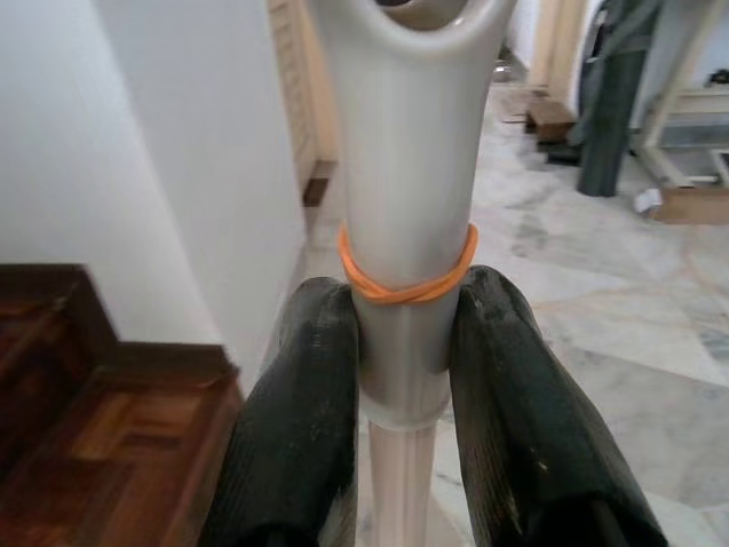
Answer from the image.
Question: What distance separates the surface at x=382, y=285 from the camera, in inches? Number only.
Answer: 2.9

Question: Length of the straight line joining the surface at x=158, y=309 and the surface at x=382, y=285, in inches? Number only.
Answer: 30.9

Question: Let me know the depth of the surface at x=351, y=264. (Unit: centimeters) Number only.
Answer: 7.7

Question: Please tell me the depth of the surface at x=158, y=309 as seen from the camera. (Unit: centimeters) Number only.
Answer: 77.6

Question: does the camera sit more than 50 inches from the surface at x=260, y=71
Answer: no

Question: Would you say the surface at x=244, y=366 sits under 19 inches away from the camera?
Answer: no

